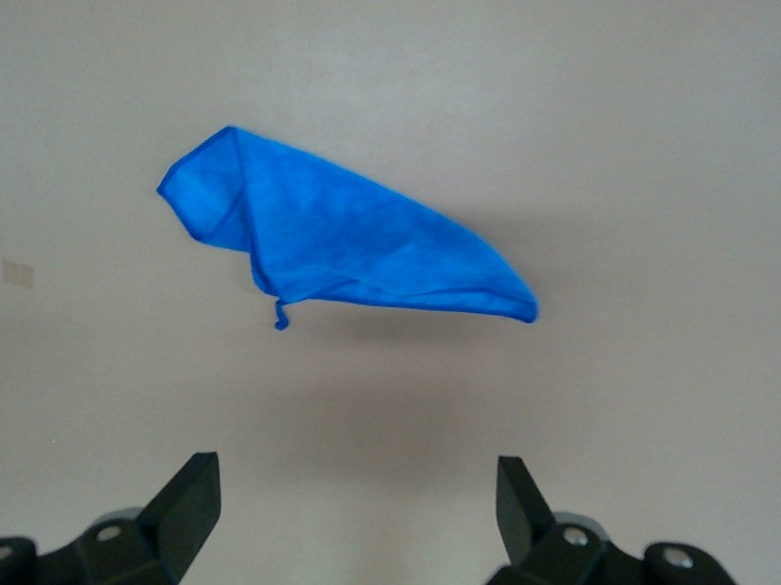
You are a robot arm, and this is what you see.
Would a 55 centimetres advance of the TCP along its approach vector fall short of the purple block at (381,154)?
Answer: not found
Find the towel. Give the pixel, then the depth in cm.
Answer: (337,244), 44.9 centimetres
